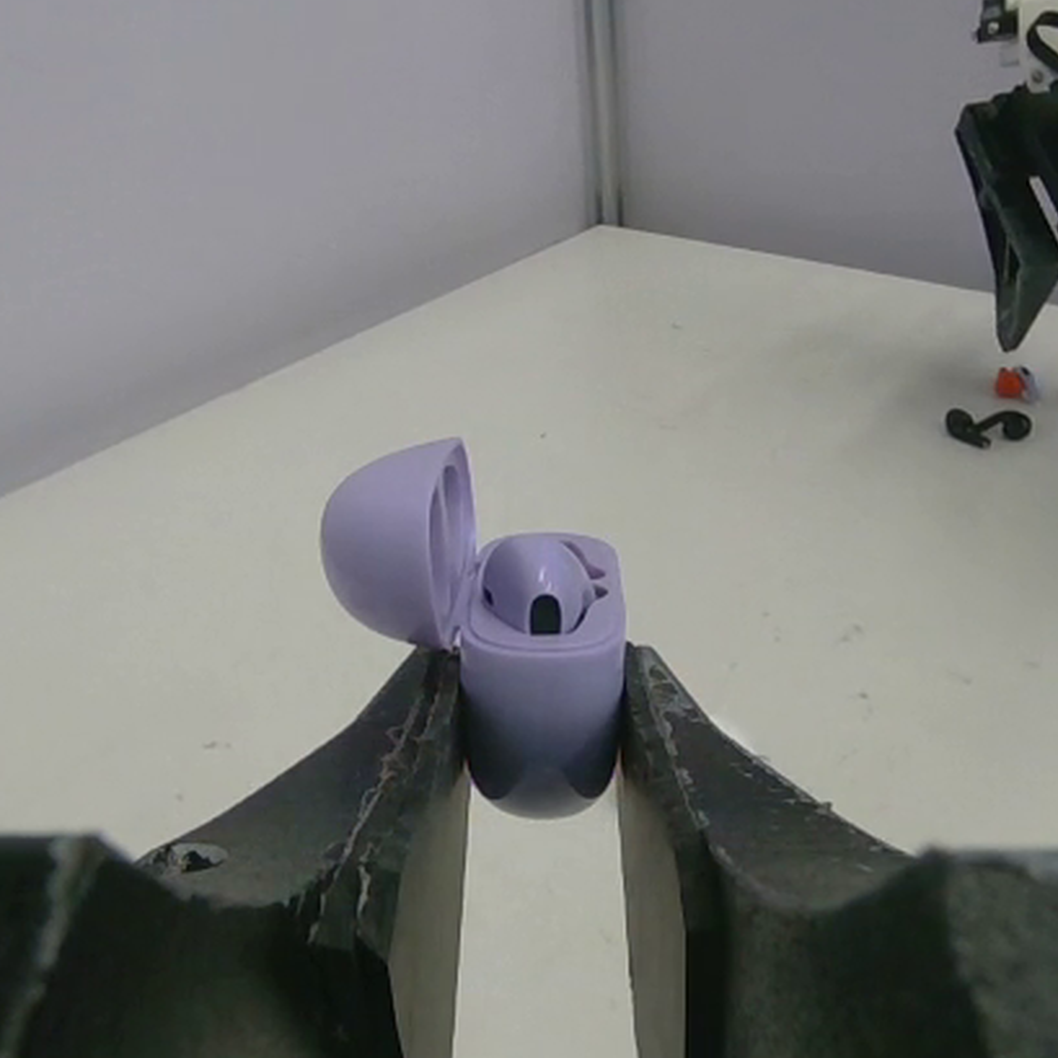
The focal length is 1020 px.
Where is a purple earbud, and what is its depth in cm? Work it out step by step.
Location: (529, 609)
Endpoints: (387, 455), (614, 760)
Apparent size = sqrt((614 - 387)^2 + (760 - 455)^2) = 380 px
True size: about 4.8 cm
Distance = focal length * true size / apparent size = 1020 * 4.8 / 380 = 12.9 cm
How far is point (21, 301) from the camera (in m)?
0.61
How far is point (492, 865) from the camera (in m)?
0.35
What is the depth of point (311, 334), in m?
0.78
